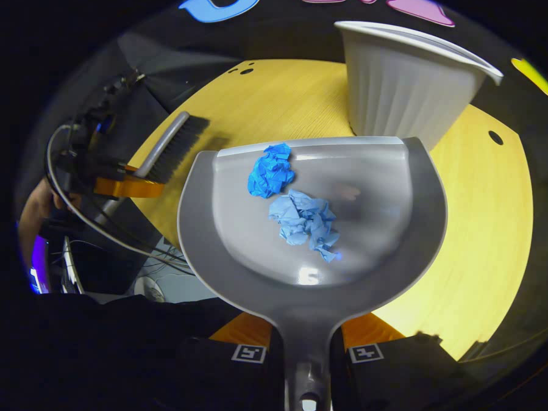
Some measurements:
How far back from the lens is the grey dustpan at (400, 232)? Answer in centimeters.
Looks like 12.1 cm.
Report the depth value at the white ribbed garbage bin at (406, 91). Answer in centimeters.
About 11.1 cm from the camera.
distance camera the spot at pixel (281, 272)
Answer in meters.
The depth is 0.141 m.
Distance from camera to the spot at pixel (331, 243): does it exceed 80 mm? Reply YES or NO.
YES
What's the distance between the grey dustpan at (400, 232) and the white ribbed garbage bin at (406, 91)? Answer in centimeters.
~13.9 cm
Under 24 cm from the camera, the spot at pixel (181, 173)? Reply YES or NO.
NO
